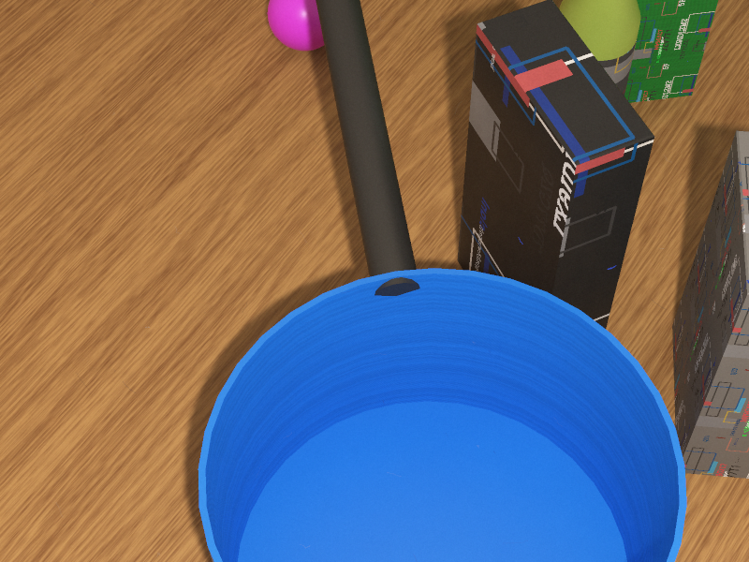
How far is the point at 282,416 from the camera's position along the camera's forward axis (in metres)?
0.659

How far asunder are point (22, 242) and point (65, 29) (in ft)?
0.543

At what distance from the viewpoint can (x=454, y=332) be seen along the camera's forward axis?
659 millimetres

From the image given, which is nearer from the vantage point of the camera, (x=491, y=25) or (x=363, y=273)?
(x=491, y=25)

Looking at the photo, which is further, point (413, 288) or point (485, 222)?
point (485, 222)

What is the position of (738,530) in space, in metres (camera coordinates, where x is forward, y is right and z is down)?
(0.675, 0.178, 0.122)

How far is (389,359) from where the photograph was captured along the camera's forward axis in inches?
26.56

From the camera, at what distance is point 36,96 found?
2.744 ft

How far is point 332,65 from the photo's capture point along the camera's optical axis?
2.207ft

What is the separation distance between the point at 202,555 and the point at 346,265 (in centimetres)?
18.5

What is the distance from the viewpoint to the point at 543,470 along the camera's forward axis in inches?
27.13

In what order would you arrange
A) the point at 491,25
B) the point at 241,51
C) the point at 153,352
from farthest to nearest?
the point at 241,51
the point at 153,352
the point at 491,25

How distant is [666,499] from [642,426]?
37 millimetres

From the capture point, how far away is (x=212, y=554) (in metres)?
0.545

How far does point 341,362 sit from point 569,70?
0.177 meters

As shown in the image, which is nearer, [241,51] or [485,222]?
[485,222]

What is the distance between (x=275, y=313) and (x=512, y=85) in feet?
0.692

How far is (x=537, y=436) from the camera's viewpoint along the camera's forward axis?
70.0 centimetres

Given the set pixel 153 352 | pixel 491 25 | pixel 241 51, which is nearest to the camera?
pixel 491 25

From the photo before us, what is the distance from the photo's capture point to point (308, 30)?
82.7 cm

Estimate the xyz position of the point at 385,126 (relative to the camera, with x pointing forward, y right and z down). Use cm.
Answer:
(66.0, 0.5, -7.4)

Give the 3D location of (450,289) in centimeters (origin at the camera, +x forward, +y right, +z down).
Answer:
(63.1, 3.5, 0.4)

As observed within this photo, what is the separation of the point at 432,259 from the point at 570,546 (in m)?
0.184
